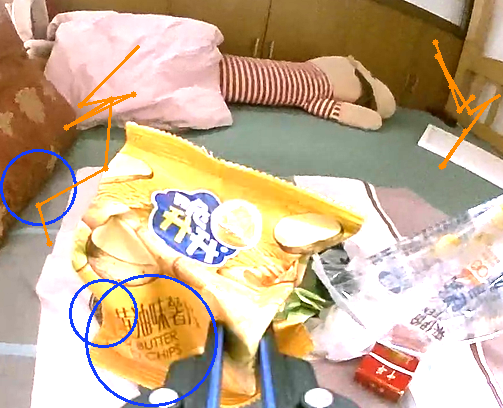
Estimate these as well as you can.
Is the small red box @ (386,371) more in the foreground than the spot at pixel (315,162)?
yes
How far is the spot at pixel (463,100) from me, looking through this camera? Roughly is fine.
60 inches
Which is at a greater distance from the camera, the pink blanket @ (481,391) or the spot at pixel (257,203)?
the pink blanket @ (481,391)
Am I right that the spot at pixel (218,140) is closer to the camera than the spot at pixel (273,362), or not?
no
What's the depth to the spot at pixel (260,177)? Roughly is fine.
6 inches
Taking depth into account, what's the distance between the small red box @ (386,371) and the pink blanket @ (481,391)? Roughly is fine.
6 inches
